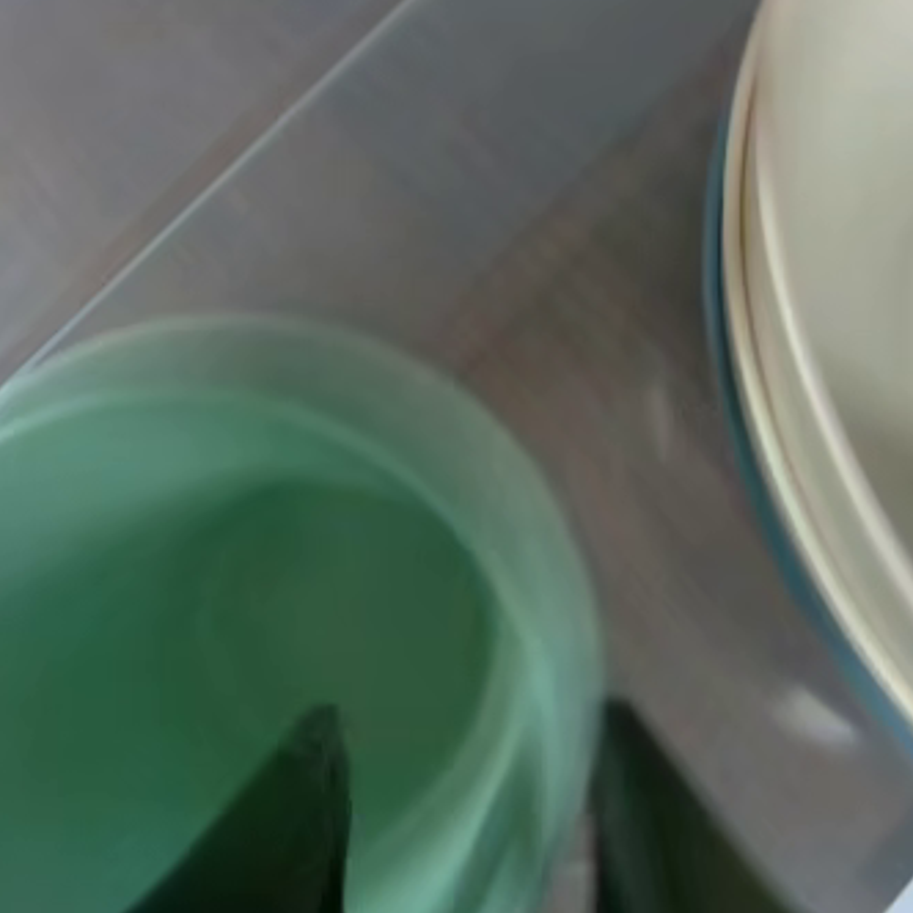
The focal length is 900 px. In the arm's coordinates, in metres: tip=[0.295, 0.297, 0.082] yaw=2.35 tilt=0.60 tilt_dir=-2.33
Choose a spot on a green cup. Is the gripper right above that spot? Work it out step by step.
Green cup: at (347, 556)
Where the gripper would land: (455, 678)
Gap right in the image ≈ -0.020 m
Gap up in the image ≈ 0.023 m
Image right, in the arm's axes = (cos(yaw), sin(yaw)) = (cos(2.35), sin(2.35)) = (-0.703, 0.711)
Image up, in the arm's axes = (-sin(yaw), cos(yaw)) = (-0.711, -0.703)
Move = gap right × image right + gap up × image up = -0.020 × (-0.703, 0.711) + 0.023 × (-0.711, -0.703) = (-0.002, -0.030) m
New position = tip + move = (0.295, 0.297) + (-0.002, -0.030) = (0.293, 0.267) m
Length of the move = √((-0.002)² + (-0.030)²) = 0.030 m
Lined up (within 0.02 m)? 0.030 ≥ 0.02, so no
